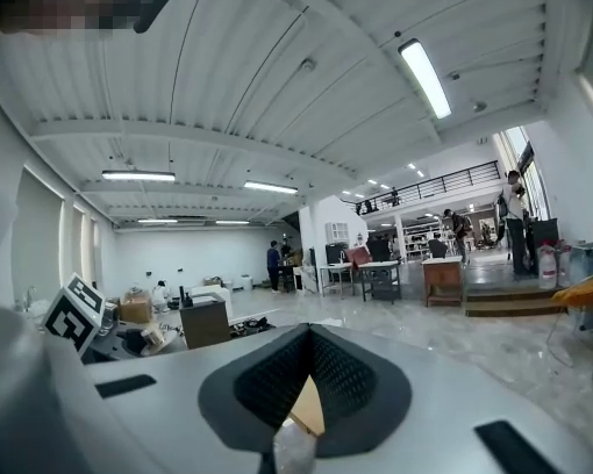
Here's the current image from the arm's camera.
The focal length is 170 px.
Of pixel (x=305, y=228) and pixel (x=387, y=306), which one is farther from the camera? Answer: pixel (x=305, y=228)
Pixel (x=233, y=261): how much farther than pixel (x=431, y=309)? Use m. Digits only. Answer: 4.39
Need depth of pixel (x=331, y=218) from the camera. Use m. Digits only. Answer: 6.35
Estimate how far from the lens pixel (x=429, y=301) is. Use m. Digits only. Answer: 2.52
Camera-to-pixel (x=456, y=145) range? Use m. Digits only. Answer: 2.15
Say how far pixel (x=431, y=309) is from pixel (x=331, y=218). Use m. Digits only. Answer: 4.57
